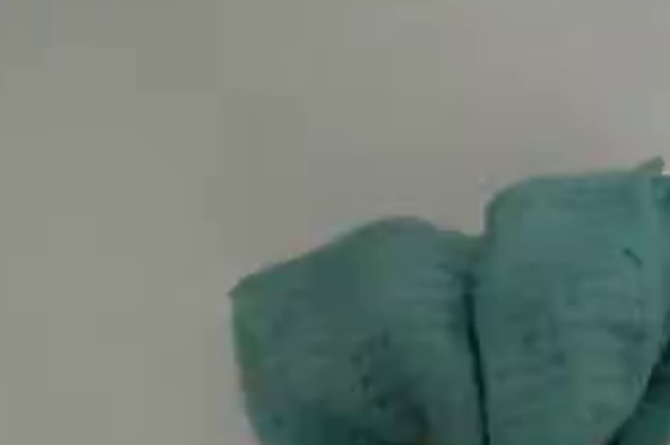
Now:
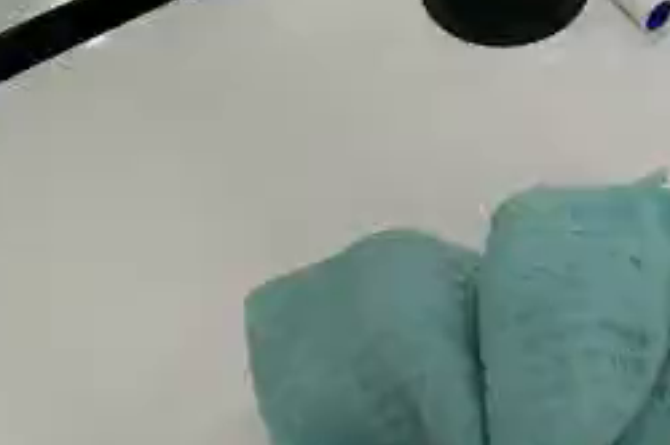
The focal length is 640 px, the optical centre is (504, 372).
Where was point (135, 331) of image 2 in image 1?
[104, 219]
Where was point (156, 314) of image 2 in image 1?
[128, 202]
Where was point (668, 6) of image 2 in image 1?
out of view
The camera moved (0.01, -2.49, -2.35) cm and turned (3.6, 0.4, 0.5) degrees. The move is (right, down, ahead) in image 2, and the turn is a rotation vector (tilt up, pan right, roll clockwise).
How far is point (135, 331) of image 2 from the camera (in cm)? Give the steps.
In image 1: (104, 219)
Lens distortion: small
Without the rotation = (104, 219) rotated by (-3.6, -0.4, -0.5) degrees = (102, 264)
Disparity in y = 264 - 331 = -67 px
Pixels from centre = 264 - 372 = -108 px
Depth = (focal length * move down - pixels from centre * move ahead) / disparity = (640 * (-2.49) - (-108) * (-2.35)) / (-67) = (-1593.6 - 253.8) / (-67) = -1847.4 / (-67) = 27.6 cm
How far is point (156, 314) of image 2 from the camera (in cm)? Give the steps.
In image 1: (128, 202)
Lens distortion: small
Without the rotation = (128, 202) rotated by (-3.6, -0.4, -0.5) degrees = (126, 247)
Disparity in y = 247 - 314 = -67 px
Pixels from centre = 247 - 372 = -125 px
Depth = (focal length * move down - pixels from centre * move ahead) / disparity = (640 * (-2.49) - (-125) * (-2.35)) / (-67) = (-1593.6 - 293.75) / (-67) = -1887.35 / (-67) = 28.2 cm
